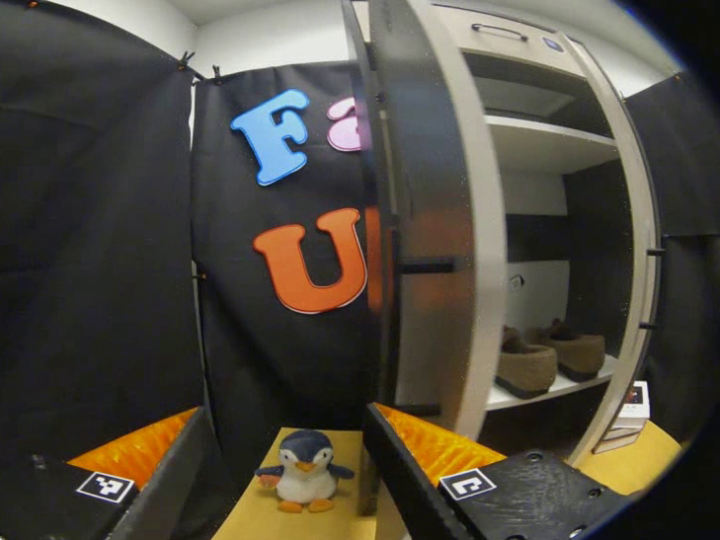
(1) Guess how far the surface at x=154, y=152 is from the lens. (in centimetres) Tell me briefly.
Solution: Maybe 67.2cm.
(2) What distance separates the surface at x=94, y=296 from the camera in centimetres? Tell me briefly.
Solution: I'd say 50.5cm.
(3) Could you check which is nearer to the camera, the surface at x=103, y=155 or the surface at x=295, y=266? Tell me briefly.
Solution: Closer: the surface at x=103, y=155
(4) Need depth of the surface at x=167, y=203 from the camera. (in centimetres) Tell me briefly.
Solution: Approximately 75.0cm.
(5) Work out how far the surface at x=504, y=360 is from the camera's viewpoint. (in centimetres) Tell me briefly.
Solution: Roughly 46.3cm.
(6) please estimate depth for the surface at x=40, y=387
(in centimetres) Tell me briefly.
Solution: I'd say 33.1cm.
